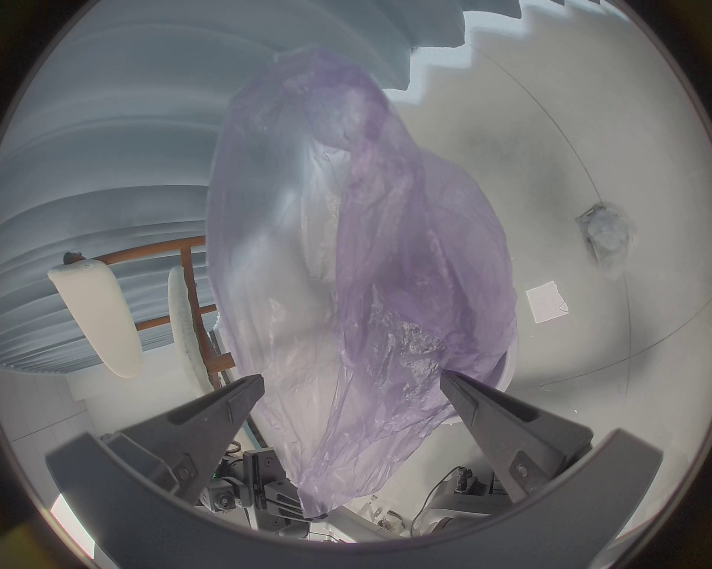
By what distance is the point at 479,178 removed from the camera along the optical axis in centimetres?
29.4

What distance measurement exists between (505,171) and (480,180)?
2.04 inches

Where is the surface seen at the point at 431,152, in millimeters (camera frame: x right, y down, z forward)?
(156, -271, 332)

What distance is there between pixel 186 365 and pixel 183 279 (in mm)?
193

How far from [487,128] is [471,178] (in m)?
0.11

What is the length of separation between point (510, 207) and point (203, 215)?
0.76m

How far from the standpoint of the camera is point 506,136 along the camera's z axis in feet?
0.76

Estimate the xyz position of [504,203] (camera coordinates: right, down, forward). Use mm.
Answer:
(271, -147, 281)

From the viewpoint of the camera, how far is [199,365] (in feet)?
0.77

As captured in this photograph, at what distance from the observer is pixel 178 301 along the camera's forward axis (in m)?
0.27

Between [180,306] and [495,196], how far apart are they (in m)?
0.61

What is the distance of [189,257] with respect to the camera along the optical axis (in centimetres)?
42.3

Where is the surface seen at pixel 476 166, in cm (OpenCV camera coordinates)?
(22.8, -22.2, 29.0)

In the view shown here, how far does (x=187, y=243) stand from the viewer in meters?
0.41

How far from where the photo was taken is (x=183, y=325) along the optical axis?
251 millimetres

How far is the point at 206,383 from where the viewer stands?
0.24m

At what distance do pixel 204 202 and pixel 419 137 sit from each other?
1.906ft

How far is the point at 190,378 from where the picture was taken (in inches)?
9.26
